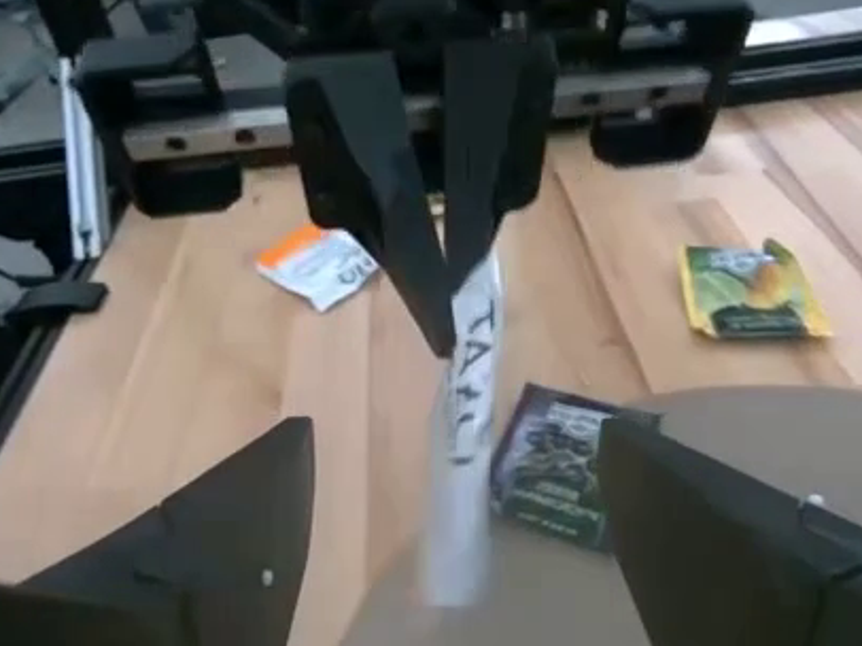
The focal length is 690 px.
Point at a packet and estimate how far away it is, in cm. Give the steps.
Pixel: (748, 290)
Opposite edges: (685, 292), (810, 288)
Span in the image = √((810 − 685)² + (292 − 288)²) = 125 px
Real span ≈ 6.4 cm
Depth = focal length × real span ÷ span in the image = 690 × 6.4 ÷ 125 = 35.3 cm
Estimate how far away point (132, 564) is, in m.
0.060
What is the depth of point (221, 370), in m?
0.385
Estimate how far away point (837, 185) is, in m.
0.448
